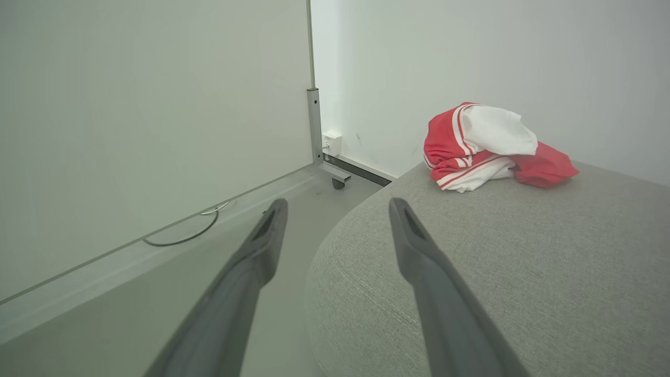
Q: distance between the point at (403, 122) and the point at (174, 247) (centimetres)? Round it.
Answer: 85
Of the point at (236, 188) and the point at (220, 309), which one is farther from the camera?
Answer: point at (236, 188)
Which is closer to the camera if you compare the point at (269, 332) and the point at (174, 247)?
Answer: point at (269, 332)
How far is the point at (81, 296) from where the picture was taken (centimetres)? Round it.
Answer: 61
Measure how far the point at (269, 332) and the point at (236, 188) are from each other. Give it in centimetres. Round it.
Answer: 48
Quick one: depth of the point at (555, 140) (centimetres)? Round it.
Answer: 61
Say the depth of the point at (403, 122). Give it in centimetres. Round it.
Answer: 87
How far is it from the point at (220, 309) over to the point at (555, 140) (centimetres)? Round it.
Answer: 81
